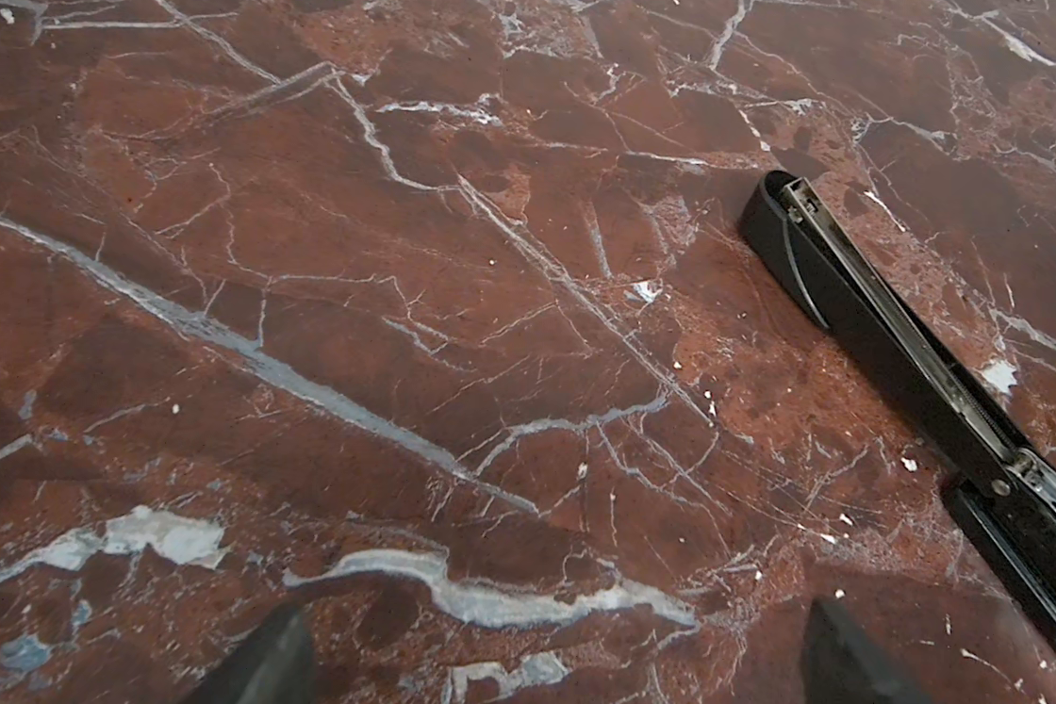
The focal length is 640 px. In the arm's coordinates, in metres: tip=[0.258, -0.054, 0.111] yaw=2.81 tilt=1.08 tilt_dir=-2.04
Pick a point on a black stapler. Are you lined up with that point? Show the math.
Black stapler: at (880, 321)
Spot straight below the gripper: (454, 692)
Gap right in the picture: about 0.157 m
Gap up in the picture: about 0.118 m
Picture right, in the arm's axes = (cos(yaw), sin(yaw)) = (cos(2.81), sin(2.81)) = (-0.946, 0.326)
Picture up, in the arm's axes = (-sin(yaw), cos(yaw)) = (-0.326, -0.946)
Move = gap right * picture right + gap up * picture up = 0.157 * (-0.946, 0.326) + 0.118 * (-0.326, -0.946) = (-0.187, -0.060) m
Goal = tip + move = (0.258, -0.054) + (-0.187, -0.060) = (0.071, -0.114) m
Length of the move = sqrt((-0.187)^2 + (-0.060)^2) = 0.196 m
Lined up (within 0.02 m)? 0.196 >= 0.02, so no
